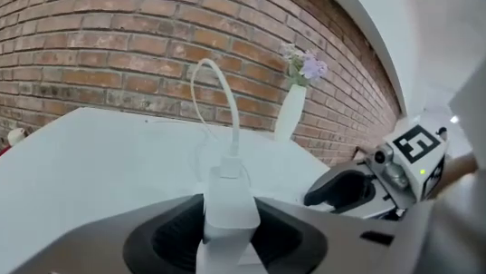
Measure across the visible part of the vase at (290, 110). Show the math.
Physical size ≈ 20.2 cm
Edges: (281, 140), (299, 85)
Size in the image = √((299 − 281)² + (140 − 85)²) = 58 px
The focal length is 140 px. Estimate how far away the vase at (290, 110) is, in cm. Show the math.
Distance from the camera = focal length × physical size ÷ size in the image = 140 × 20.2 ÷ 58 = 48.8 cm
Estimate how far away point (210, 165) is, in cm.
26.2
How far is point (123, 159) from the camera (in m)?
0.21
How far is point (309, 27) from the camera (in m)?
0.44
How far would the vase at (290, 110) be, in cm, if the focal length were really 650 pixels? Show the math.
Distance from the camera = focal length × physical size ÷ size in the image = 650 × 20.2 ÷ 58 = 226.4 cm
